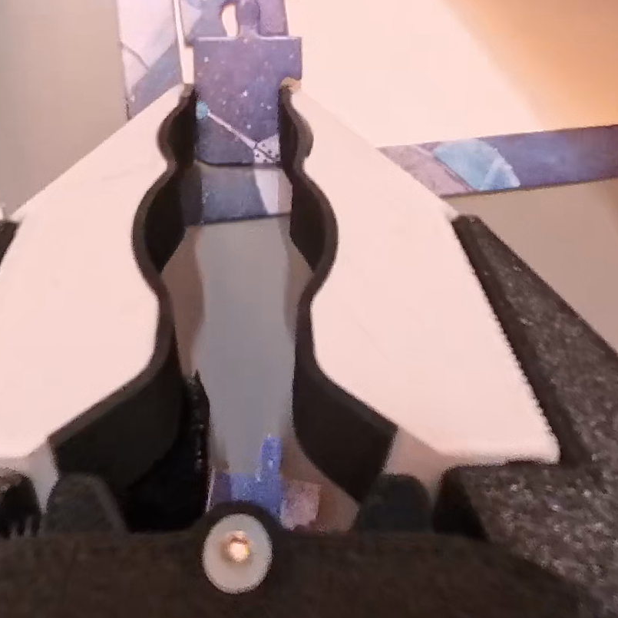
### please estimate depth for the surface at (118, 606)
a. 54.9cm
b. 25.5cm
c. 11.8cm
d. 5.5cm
d. 5.5cm

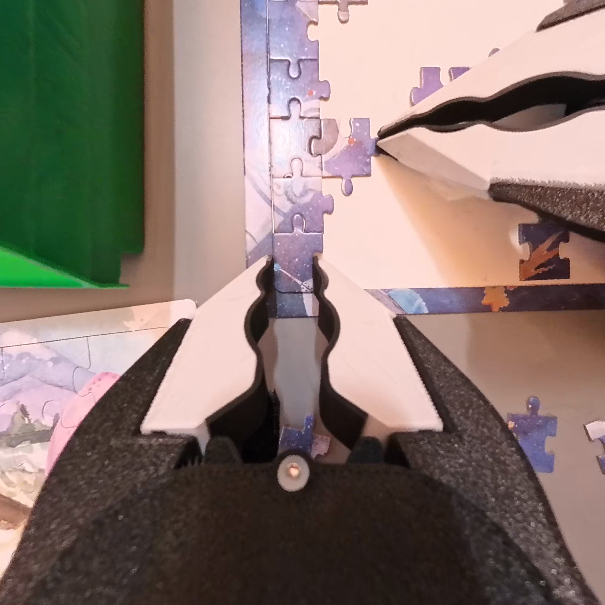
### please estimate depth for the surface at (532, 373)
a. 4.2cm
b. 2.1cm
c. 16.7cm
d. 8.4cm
c. 16.7cm

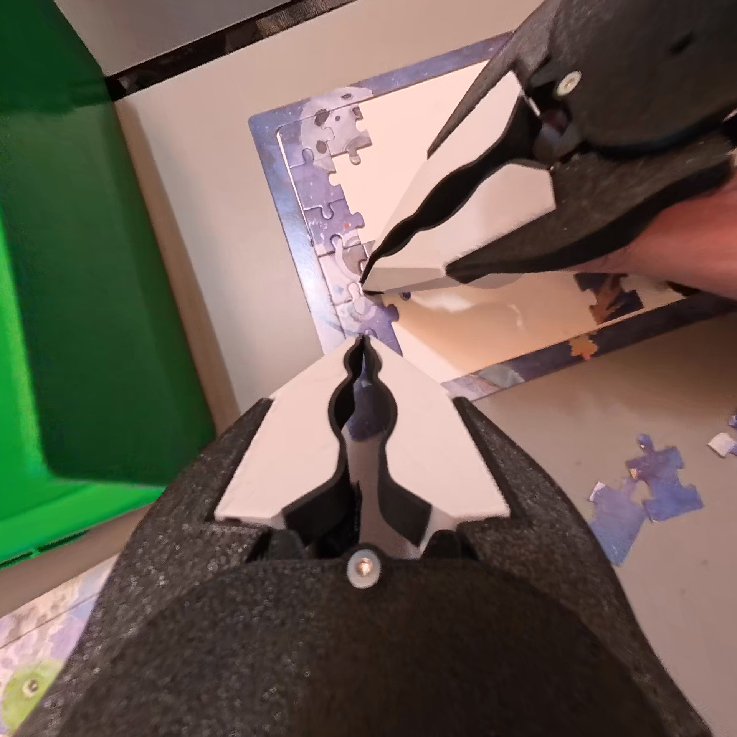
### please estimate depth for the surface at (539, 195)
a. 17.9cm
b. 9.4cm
b. 9.4cm

